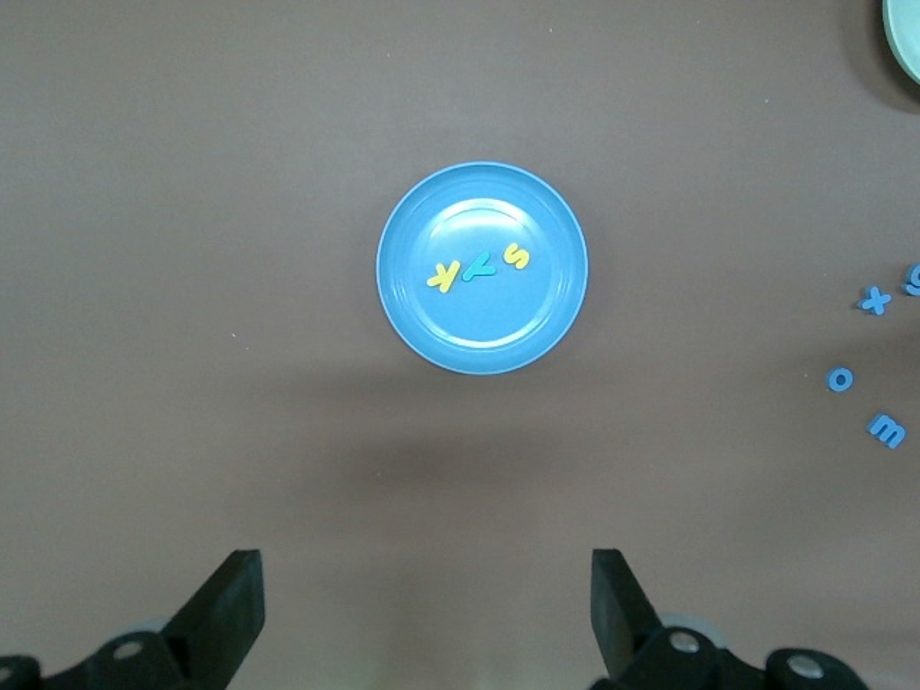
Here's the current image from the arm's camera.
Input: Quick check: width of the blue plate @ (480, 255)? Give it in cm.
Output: 19.7 centimetres.
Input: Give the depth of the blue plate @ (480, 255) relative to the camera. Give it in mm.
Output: 533 millimetres.
